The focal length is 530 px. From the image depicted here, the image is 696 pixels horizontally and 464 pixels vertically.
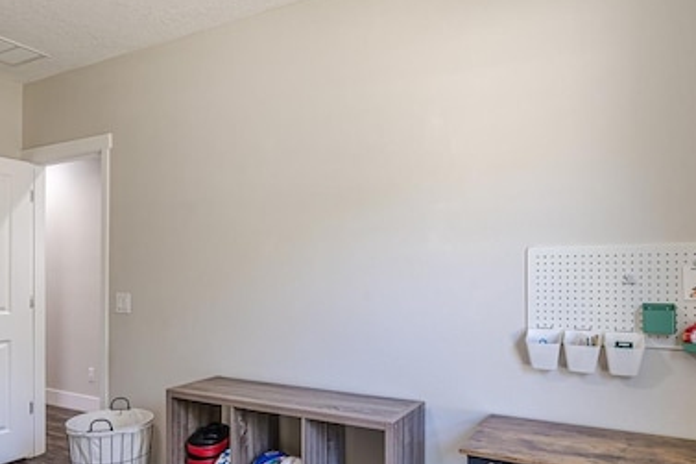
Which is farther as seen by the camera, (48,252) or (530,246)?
(48,252)

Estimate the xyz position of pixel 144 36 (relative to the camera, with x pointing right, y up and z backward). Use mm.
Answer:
(-1187, 1122, -3135)

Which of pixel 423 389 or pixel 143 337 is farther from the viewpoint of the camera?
pixel 143 337

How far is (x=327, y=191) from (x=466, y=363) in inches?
40.6

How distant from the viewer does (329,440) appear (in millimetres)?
2341

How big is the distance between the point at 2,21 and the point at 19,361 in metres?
2.18

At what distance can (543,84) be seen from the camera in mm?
2254

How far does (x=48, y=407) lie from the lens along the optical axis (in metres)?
4.88

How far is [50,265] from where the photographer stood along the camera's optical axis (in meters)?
5.18

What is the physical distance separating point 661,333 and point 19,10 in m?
3.34

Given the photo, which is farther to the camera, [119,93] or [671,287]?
[119,93]

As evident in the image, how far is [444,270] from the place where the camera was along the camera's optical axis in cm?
235

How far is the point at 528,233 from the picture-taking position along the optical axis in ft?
7.30

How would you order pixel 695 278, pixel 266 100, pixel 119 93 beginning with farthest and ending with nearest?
1. pixel 119 93
2. pixel 266 100
3. pixel 695 278

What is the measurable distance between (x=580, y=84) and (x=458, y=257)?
808mm

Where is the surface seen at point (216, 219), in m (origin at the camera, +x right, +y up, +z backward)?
(-0.73, 0.06, -2.93)

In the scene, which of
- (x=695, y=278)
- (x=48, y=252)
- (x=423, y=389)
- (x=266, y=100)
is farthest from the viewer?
(x=48, y=252)

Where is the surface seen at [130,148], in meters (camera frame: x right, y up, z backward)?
(-1.36, 0.51, -3.28)

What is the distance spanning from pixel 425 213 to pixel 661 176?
0.88 metres

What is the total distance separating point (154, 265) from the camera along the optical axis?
3.13 metres

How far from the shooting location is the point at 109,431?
105 inches

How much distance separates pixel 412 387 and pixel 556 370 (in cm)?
60

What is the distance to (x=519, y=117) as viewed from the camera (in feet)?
7.49
